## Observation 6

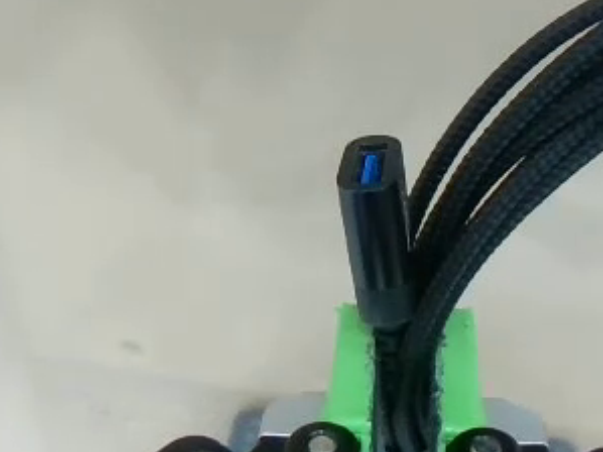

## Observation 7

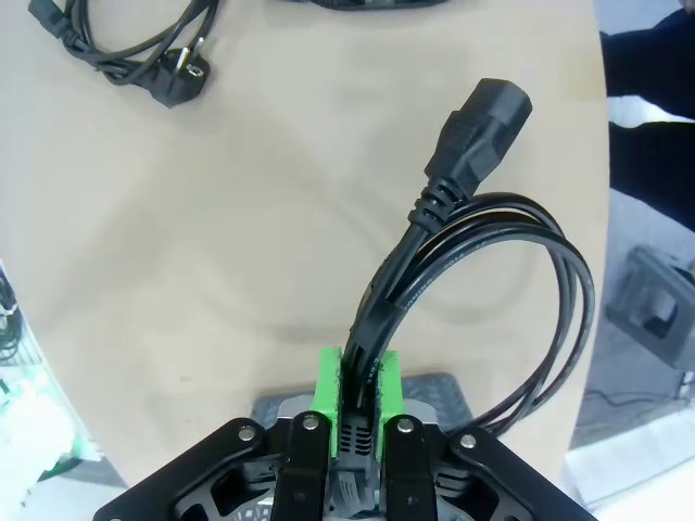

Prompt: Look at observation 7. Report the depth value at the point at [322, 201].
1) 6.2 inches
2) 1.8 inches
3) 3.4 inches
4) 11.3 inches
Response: 4) 11.3 inches

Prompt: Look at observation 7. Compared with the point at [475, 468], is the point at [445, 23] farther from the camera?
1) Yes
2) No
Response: 1) Yes

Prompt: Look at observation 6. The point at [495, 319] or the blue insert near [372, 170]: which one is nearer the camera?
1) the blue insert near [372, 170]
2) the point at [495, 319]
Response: 1) the blue insert near [372, 170]

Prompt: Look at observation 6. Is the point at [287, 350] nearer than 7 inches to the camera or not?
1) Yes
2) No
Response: 2) No

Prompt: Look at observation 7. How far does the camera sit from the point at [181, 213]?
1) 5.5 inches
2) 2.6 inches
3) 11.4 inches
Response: 3) 11.4 inches

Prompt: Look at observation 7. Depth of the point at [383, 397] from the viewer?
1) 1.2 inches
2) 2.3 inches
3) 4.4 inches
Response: 3) 4.4 inches

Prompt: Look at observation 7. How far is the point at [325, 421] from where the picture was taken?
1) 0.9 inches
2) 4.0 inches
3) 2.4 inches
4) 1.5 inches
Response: 2) 4.0 inches

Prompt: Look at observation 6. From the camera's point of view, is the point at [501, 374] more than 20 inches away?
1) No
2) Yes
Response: 1) No

